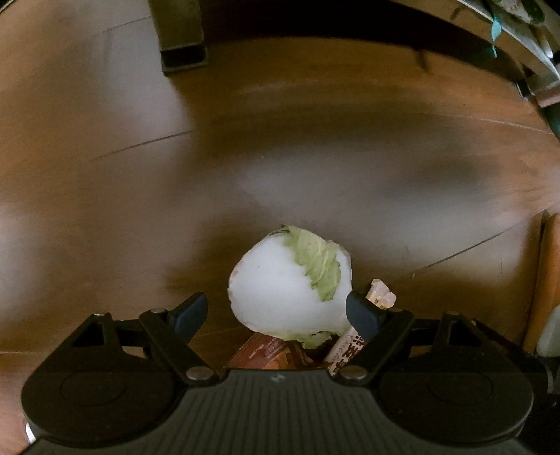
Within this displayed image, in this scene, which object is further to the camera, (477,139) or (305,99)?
(477,139)

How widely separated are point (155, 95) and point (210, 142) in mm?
60

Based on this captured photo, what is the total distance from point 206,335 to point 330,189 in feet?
0.434

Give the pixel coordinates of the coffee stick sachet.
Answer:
(378, 300)

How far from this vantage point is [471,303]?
20.8 centimetres

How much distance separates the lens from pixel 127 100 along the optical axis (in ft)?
0.506

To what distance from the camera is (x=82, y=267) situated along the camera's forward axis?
0.149 meters

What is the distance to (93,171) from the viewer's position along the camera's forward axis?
0.494 ft

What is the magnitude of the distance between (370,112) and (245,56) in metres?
0.110

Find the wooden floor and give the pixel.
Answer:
[280, 168]

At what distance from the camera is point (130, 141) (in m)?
0.156

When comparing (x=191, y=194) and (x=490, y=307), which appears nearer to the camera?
(x=191, y=194)

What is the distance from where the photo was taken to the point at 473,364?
49mm

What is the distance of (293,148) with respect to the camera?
0.579 ft

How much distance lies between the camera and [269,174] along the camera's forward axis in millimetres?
173

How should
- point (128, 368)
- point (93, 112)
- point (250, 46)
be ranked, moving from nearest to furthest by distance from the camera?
point (128, 368) < point (93, 112) < point (250, 46)

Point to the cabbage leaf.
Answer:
(290, 284)

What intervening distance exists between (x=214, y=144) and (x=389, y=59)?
0.187m

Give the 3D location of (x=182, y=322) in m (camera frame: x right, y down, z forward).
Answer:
(-0.040, 0.038, 0.104)

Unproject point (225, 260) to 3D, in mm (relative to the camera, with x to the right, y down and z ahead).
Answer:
(-33, 17, 168)
